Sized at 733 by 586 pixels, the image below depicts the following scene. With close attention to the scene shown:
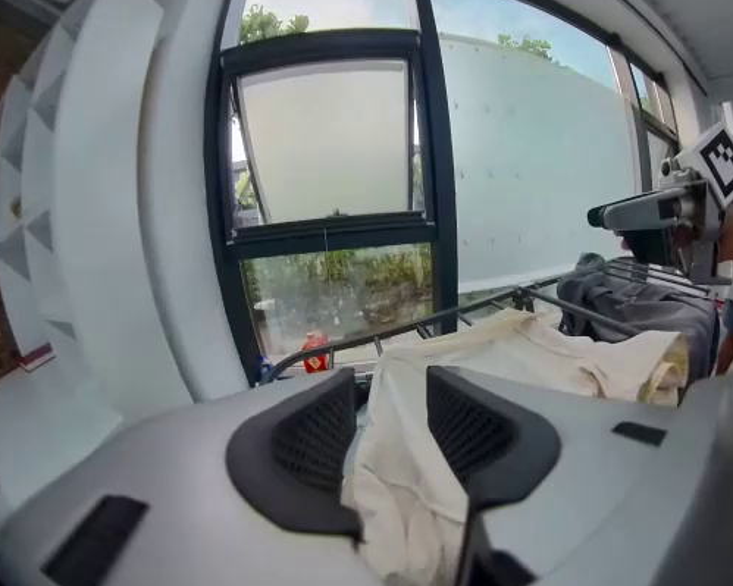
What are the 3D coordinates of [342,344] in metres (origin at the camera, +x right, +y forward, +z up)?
(-0.054, 0.511, -0.118)

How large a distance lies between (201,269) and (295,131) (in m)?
0.712

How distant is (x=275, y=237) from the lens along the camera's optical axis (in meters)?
0.811

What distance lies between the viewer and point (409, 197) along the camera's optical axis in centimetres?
99.5

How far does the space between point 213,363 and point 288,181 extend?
85.8 cm

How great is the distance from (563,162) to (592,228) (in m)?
0.454

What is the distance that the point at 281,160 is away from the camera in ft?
3.017

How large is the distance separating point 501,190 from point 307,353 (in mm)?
1021

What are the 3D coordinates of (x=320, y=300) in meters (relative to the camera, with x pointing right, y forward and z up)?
(-0.215, 1.050, -0.036)

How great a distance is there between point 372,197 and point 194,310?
884mm

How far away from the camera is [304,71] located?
67.6cm

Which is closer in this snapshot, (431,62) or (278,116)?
(431,62)

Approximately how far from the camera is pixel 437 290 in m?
0.920

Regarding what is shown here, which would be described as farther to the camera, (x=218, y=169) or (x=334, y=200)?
(x=334, y=200)

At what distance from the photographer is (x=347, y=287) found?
102.7cm

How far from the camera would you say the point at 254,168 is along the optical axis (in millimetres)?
934

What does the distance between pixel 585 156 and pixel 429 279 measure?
3.857 feet

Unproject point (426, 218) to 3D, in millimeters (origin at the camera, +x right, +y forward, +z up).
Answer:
(231, 802, 289)

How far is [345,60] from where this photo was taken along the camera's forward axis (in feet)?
2.111

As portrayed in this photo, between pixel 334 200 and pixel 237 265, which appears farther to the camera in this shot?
pixel 334 200

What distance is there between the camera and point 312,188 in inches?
39.41
